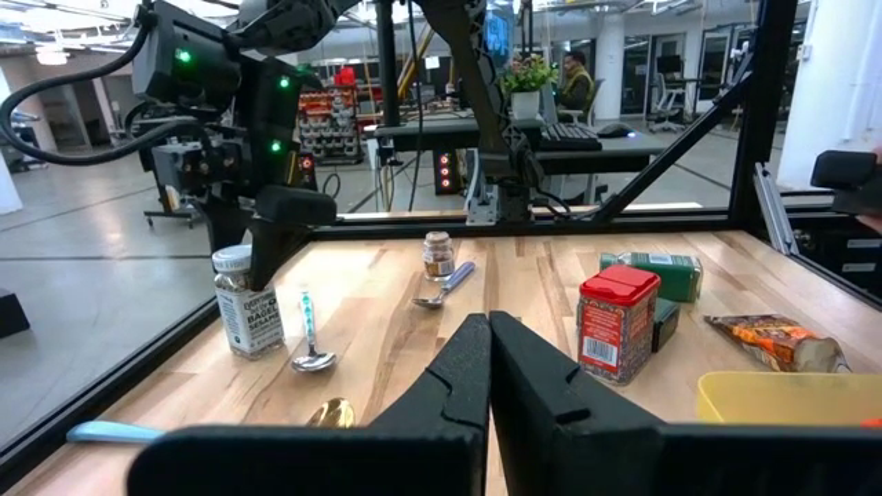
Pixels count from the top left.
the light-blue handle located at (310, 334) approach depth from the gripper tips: 32.0 centimetres
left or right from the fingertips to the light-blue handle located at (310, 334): left
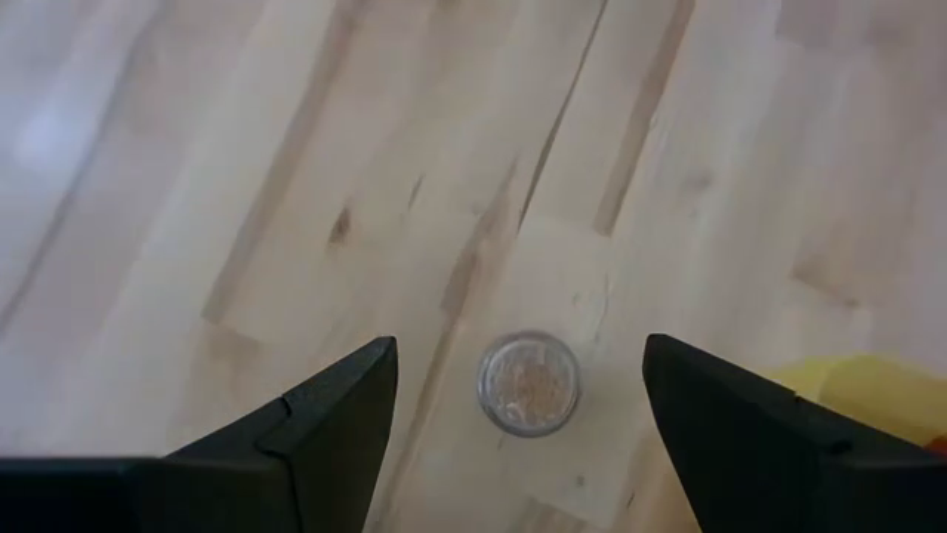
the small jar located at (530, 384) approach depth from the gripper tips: 5.2 centimetres
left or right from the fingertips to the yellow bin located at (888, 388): right
